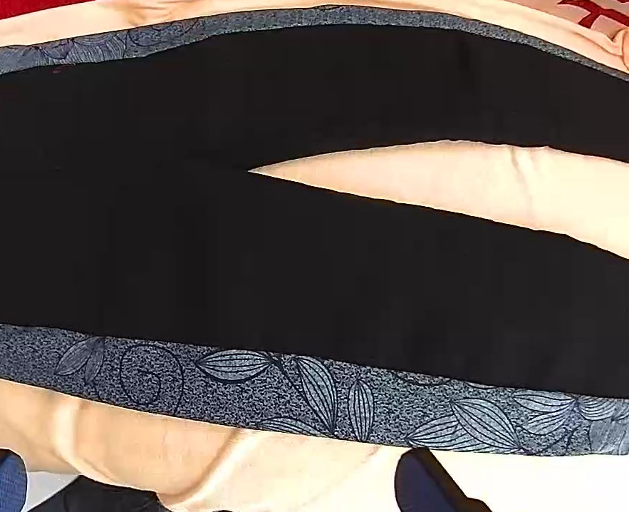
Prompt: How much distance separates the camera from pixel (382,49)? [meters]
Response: About 0.361 meters.

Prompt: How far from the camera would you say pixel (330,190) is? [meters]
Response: About 0.315 meters.

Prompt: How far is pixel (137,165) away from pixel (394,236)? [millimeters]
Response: About 203 millimeters.

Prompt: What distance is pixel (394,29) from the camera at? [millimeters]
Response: About 371 millimeters.

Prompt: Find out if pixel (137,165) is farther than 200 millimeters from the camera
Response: Yes.

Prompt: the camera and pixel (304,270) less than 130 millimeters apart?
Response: No.

